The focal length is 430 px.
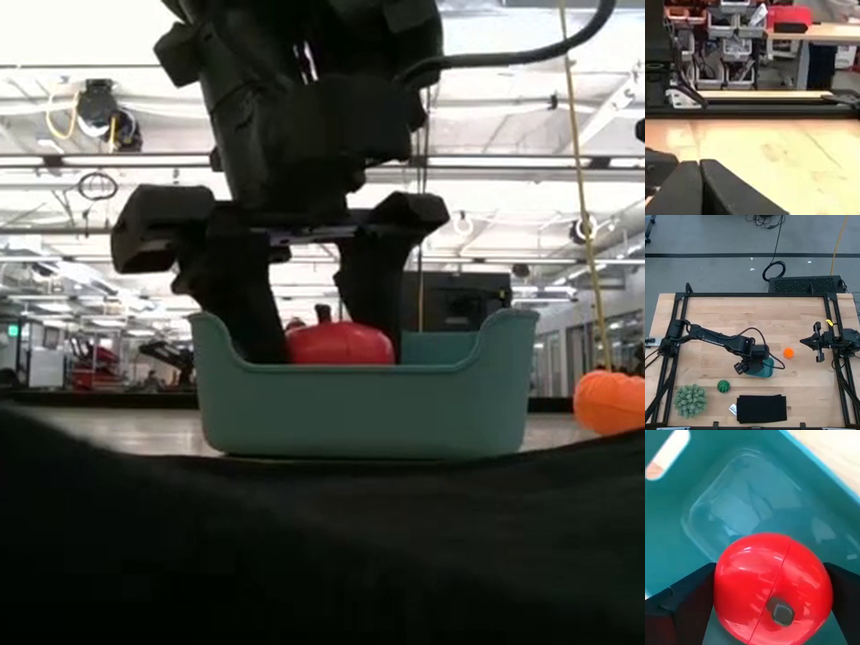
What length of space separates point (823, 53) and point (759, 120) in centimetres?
229.2

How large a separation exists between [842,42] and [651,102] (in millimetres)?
1903

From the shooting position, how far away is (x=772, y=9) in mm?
2528

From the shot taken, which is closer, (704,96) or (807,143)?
(807,143)

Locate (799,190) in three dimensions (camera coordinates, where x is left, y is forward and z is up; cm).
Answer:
(-5.3, 55.2, -10.1)

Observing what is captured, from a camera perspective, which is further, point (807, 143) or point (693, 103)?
point (693, 103)

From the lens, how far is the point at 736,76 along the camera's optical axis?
249.3 centimetres

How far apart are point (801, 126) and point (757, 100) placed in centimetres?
11.5

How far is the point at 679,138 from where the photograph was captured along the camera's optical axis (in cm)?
67.9

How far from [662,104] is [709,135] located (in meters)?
0.126

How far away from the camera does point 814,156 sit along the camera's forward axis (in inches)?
25.81

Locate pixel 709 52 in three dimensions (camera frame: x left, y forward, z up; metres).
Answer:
(0.246, 2.415, 0.308)

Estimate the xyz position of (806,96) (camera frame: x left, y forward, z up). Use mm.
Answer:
(-100, 911, 22)

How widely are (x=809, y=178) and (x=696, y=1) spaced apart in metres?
1.907

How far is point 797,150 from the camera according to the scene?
0.677m

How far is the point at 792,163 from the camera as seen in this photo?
627 mm

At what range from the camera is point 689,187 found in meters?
0.085

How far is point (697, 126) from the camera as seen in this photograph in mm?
741

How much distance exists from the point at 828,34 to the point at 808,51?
1.232 ft

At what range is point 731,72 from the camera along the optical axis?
8.127ft

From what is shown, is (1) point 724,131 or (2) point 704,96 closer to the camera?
(1) point 724,131
